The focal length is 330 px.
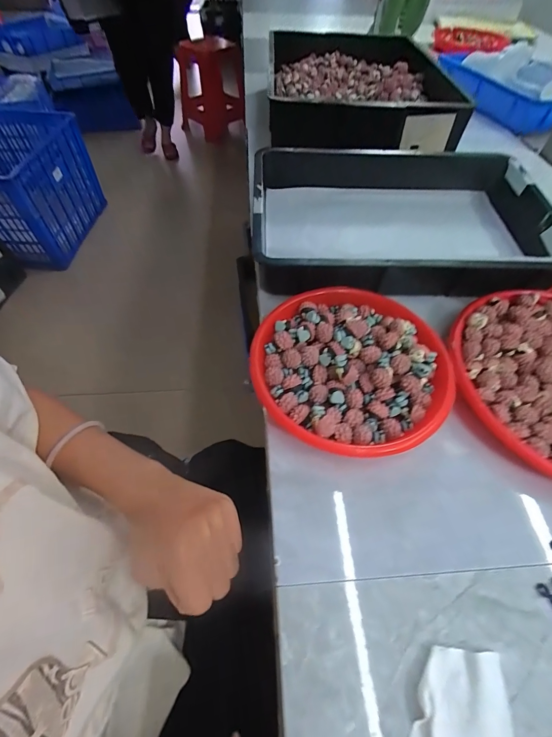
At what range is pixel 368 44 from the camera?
82.0cm

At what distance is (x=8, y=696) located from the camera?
18.1 cm

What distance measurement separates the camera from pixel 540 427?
0.306m

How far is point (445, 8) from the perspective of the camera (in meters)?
1.404

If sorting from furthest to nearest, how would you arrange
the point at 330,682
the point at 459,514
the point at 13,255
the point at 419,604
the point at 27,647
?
1. the point at 13,255
2. the point at 459,514
3. the point at 419,604
4. the point at 330,682
5. the point at 27,647

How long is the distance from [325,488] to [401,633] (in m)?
0.108

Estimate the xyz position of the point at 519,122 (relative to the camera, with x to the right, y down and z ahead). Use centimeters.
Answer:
(54.0, -54.5, 73.0)

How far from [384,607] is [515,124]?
3.232ft

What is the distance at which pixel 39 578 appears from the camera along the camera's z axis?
204 millimetres

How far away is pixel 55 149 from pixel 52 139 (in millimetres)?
45

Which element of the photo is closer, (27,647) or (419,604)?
(27,647)

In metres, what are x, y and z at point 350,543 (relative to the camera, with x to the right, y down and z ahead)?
(0.059, 0.140, 0.263)

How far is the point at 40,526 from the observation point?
0.693 ft

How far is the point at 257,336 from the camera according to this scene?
342 millimetres

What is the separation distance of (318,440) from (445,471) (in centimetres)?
11.9

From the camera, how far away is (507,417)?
313 millimetres

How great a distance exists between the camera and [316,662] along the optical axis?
0.727 feet

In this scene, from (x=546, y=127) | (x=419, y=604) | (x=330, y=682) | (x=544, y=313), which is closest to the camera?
(x=330, y=682)

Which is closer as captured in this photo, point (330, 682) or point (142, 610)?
point (330, 682)

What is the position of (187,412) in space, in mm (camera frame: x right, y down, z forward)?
(-327, 162, 1215)

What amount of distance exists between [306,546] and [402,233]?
1.450 feet

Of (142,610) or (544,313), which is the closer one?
(142,610)

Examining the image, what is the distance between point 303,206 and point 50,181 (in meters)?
1.629
